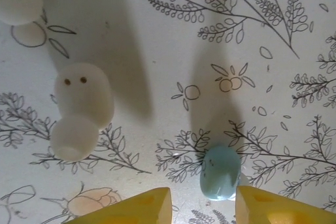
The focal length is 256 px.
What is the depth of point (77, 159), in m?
0.068
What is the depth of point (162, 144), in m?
0.096
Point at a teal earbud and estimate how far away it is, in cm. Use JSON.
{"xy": [218, 172], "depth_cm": 9.7}
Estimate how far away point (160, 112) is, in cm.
9.1
